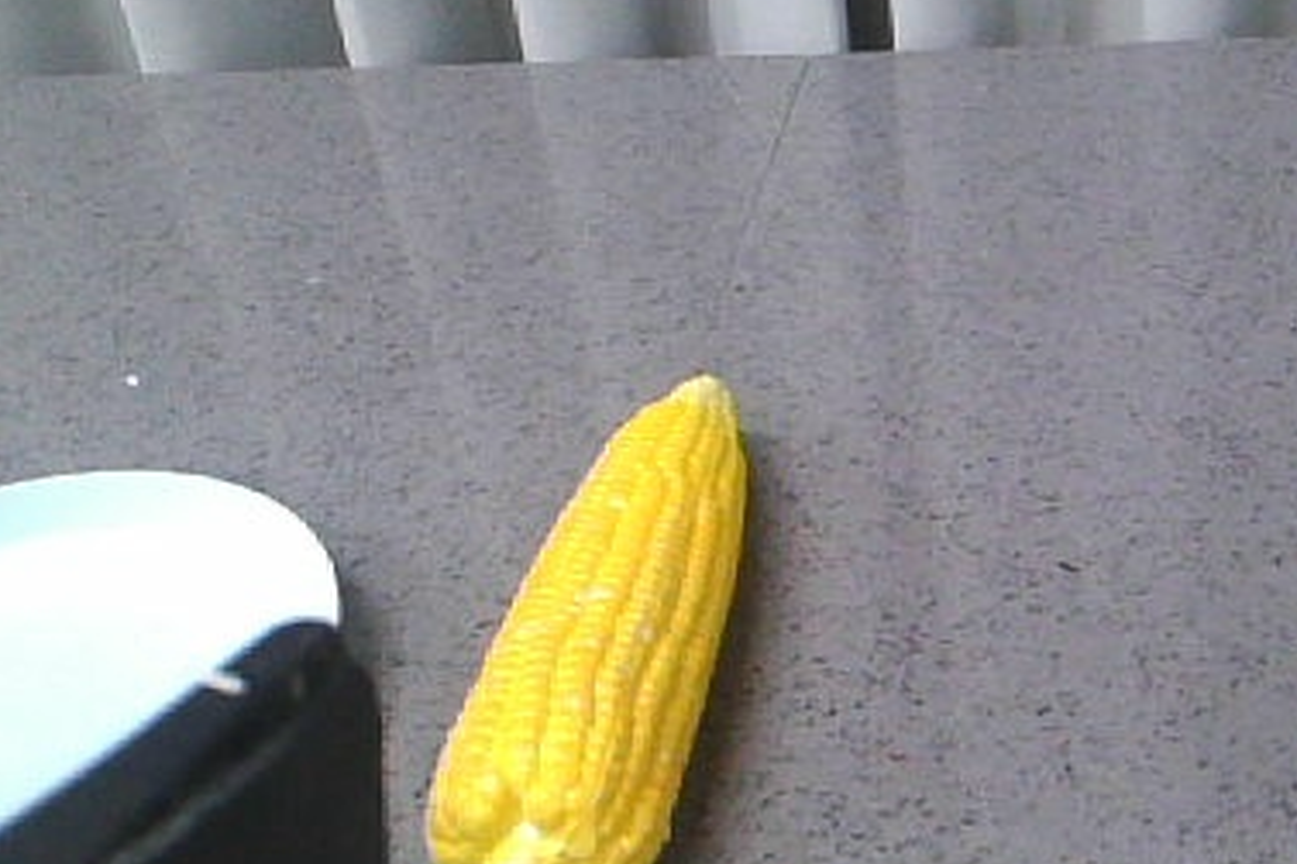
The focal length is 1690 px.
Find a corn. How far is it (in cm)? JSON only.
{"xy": [565, 752], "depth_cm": 34.5}
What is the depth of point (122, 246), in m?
0.66
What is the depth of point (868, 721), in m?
0.41
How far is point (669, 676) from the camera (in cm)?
37.6
